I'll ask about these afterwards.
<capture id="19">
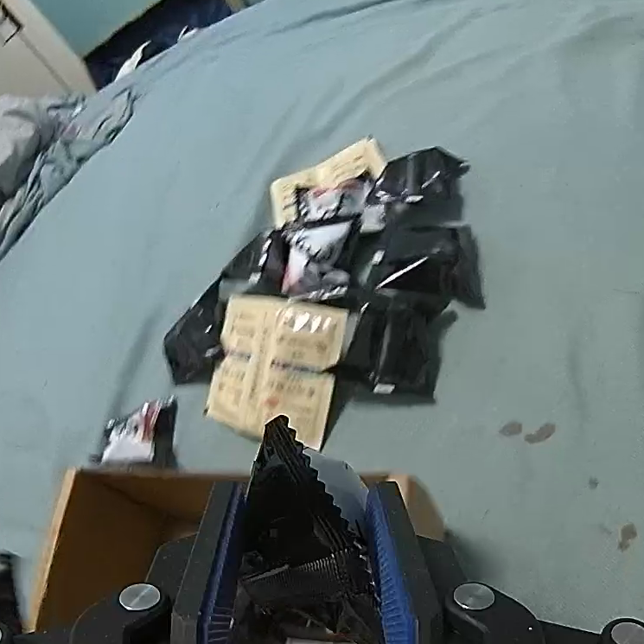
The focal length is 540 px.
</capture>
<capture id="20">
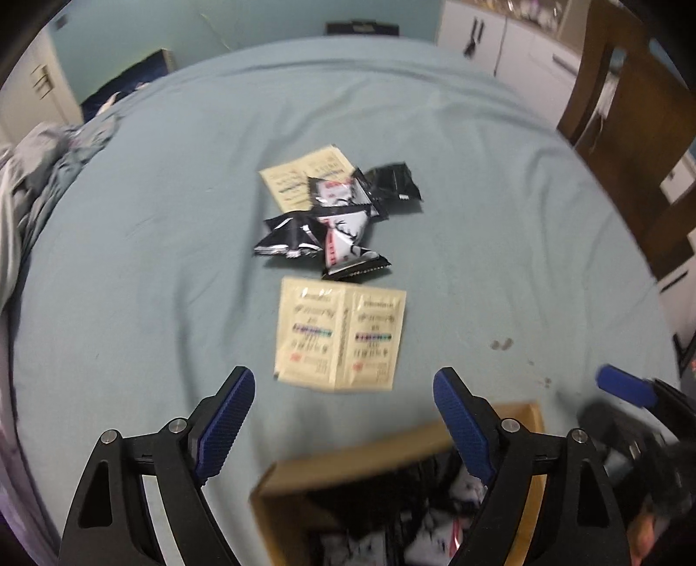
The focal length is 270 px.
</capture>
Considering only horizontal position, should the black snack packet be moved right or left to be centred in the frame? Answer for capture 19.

left

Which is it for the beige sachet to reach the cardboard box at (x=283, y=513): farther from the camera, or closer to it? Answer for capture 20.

closer

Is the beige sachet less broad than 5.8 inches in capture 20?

yes

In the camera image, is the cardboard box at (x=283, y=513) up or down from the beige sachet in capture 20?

down

